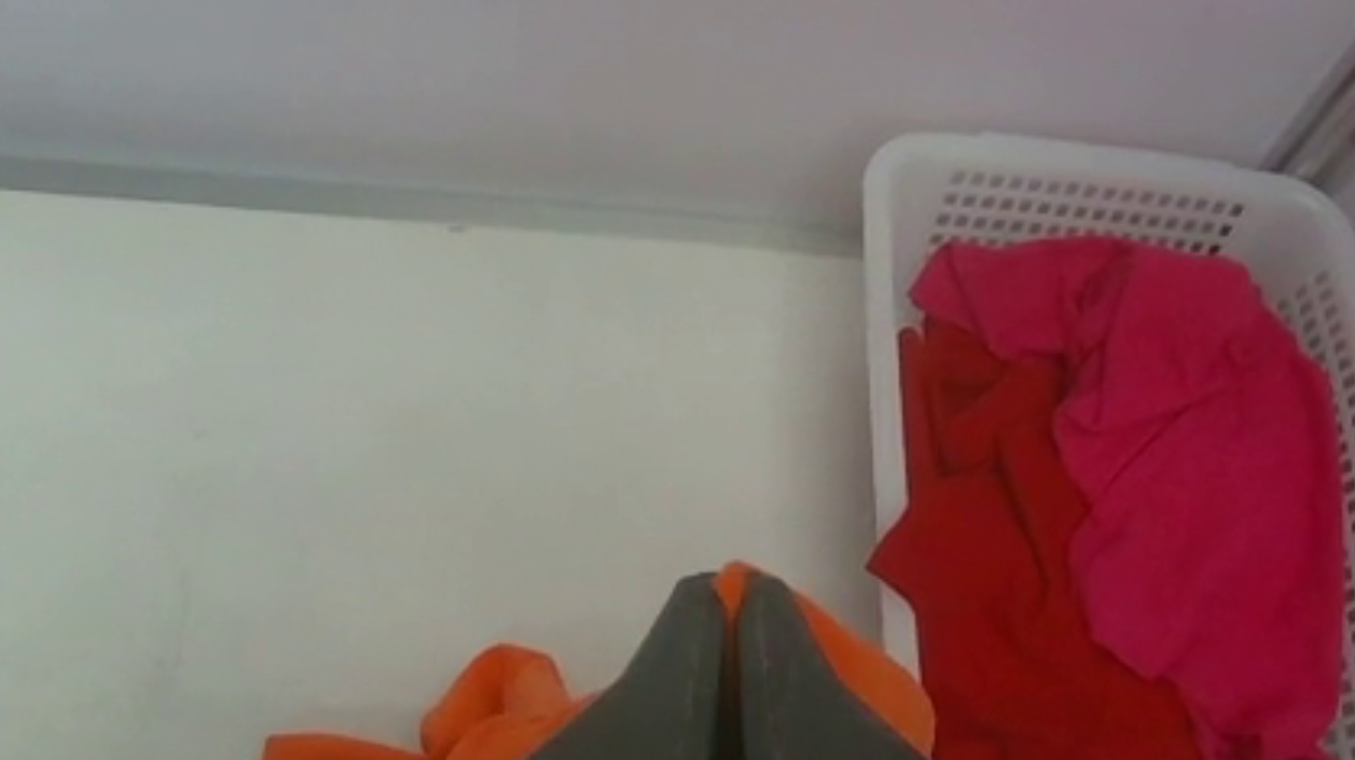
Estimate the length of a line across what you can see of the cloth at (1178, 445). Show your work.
Actual span ≈ 27.7 cm
Edge pixels: (1068, 240), (1328, 724)
Apparent span = √((1328 − 1068)² + (724 − 240)²) = 549 px
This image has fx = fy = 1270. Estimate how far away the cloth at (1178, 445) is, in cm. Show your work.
Distance from the camera = focal length × actual span ÷ apparent span = 1270 × 27.7 ÷ 549 = 64.1 cm
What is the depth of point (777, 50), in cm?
62.2
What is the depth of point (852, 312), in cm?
71.4
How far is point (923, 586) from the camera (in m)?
0.533
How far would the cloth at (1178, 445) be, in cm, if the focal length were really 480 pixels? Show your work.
Distance from the camera = focal length × actual span ÷ apparent span = 480 × 27.7 ÷ 549 = 24.2 cm
